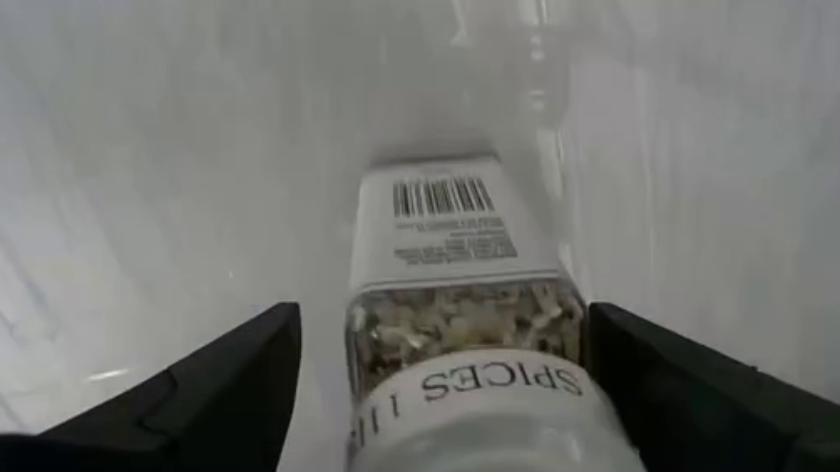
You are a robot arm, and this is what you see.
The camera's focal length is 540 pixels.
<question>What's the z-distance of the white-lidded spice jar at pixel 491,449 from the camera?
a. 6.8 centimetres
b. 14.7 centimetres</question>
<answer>a.</answer>
